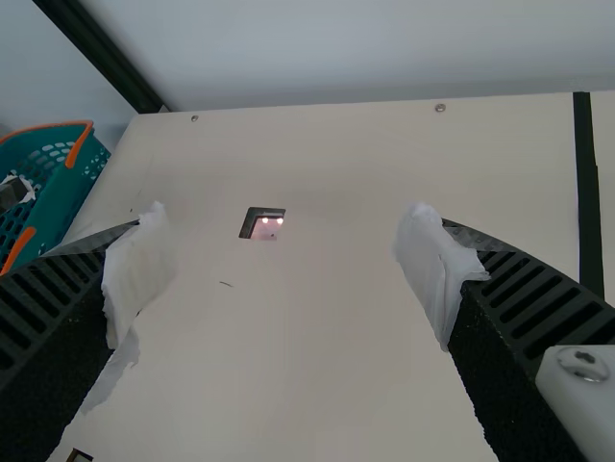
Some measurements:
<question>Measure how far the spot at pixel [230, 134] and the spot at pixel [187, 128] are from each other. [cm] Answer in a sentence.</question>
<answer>A string stretched from the spot at pixel [230, 134] to the spot at pixel [187, 128] would measure 10.5cm.</answer>
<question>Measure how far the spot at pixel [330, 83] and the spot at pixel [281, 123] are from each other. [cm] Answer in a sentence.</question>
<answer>A string stretched from the spot at pixel [330, 83] to the spot at pixel [281, 123] would measure 11.0cm.</answer>
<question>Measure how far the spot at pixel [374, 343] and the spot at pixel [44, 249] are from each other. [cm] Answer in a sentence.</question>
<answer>A string stretched from the spot at pixel [374, 343] to the spot at pixel [44, 249] would measure 58.9cm.</answer>
